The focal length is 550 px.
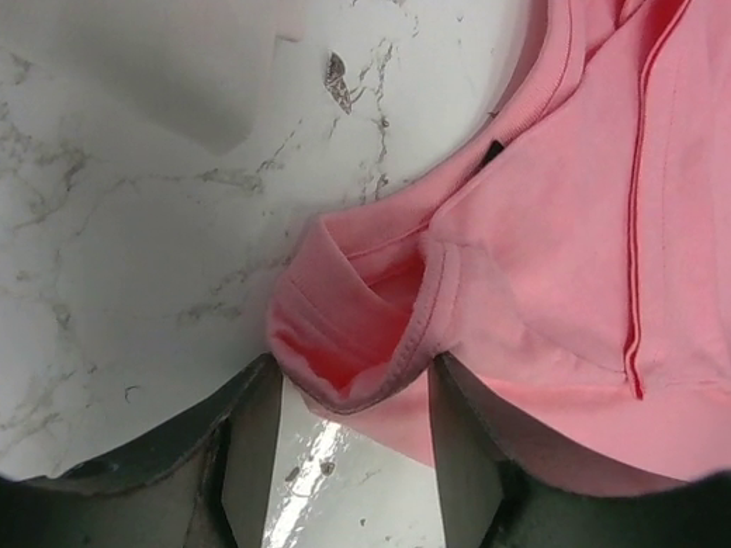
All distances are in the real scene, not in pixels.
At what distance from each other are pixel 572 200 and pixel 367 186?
8.2cm

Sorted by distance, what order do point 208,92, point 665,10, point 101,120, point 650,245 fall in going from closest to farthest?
point 208,92
point 101,120
point 665,10
point 650,245

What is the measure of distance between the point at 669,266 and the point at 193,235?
190mm

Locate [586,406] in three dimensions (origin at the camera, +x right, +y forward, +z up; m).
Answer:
(0.088, 0.218, -0.053)

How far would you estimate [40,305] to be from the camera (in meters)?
0.118

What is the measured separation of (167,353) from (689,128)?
20.7 cm

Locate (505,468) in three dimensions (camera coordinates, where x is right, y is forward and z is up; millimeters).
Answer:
(19, 74, -27)

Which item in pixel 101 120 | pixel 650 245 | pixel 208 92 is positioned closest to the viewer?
pixel 208 92

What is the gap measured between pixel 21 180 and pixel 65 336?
0.114 ft

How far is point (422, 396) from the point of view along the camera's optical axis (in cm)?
17.1

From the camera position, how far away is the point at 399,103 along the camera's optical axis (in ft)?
0.524

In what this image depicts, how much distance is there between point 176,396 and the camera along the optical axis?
138 millimetres

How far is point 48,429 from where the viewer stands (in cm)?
12.3

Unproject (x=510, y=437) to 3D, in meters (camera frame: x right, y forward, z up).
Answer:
(0.023, 0.087, -0.026)

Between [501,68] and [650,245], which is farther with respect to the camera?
[650,245]

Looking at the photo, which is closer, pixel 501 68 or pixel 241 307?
pixel 241 307

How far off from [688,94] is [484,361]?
13.2cm

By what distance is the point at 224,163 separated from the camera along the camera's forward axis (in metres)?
0.135

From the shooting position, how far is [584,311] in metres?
0.208

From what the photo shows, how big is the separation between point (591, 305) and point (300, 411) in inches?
4.72

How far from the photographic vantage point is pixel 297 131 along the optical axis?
144 millimetres

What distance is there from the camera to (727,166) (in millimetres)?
252
